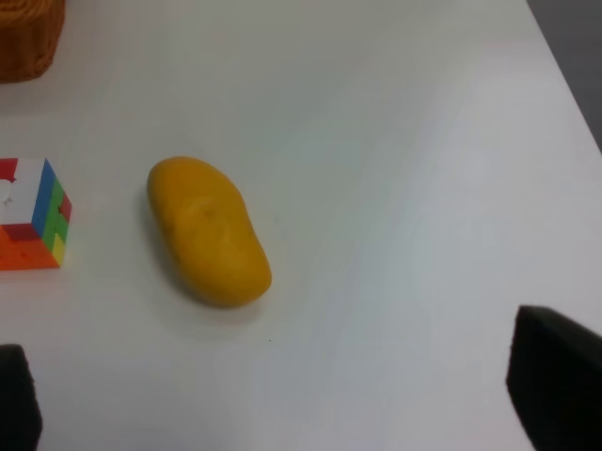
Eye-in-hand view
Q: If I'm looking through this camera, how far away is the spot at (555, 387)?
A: Close to 9.1 cm.
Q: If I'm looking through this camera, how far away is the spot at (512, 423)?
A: Close to 9.8 cm.
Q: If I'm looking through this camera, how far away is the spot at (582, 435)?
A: Close to 8.0 cm.
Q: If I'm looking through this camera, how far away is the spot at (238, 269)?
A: Close to 31.6 cm.
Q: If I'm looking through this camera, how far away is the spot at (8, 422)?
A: Close to 8.8 cm.
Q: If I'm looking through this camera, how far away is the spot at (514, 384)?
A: Close to 9.6 cm.
